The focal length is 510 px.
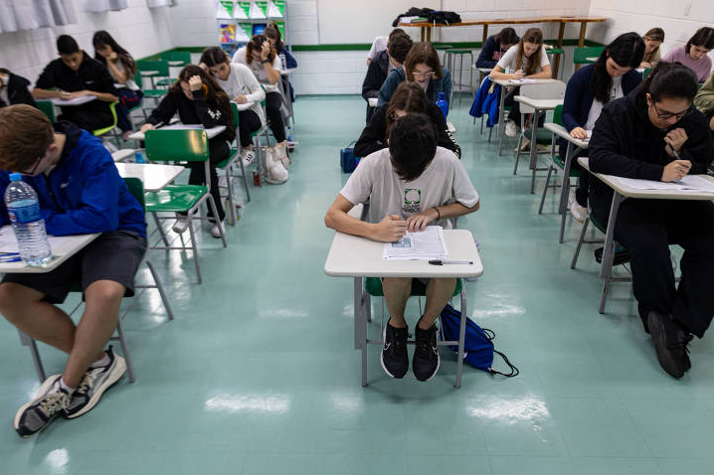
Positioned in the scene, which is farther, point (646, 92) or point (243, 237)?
point (243, 237)

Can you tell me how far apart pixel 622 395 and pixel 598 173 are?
1.01 meters

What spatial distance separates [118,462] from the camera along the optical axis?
1.81 meters

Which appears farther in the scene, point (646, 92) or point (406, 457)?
point (646, 92)

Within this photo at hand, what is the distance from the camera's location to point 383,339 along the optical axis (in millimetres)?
2380

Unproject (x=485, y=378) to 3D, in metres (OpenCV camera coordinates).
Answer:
(0.56, 0.61, 2.19)

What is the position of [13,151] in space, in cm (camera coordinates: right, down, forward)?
(-119, -30, 175)

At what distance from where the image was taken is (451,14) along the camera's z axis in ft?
24.0

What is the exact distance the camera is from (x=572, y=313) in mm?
2635

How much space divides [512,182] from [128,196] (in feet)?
10.9

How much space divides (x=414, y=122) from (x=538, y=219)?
2.29m

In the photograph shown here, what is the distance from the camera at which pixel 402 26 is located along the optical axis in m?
7.75

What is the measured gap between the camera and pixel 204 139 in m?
3.08

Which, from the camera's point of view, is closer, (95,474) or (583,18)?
(95,474)

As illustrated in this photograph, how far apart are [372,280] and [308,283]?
3.21 ft

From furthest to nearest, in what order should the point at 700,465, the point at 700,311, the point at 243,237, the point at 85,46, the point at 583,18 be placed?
the point at 583,18, the point at 85,46, the point at 243,237, the point at 700,311, the point at 700,465

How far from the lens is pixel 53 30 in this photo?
5195mm

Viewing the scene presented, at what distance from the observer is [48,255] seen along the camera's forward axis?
1.75 meters

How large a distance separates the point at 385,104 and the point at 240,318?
5.28 ft

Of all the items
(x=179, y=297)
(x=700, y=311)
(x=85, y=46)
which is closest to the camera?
(x=700, y=311)

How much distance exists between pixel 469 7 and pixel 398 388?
283 inches

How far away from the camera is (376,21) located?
7.88m

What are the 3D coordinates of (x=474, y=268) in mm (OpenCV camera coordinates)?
(388, 103, 1673)
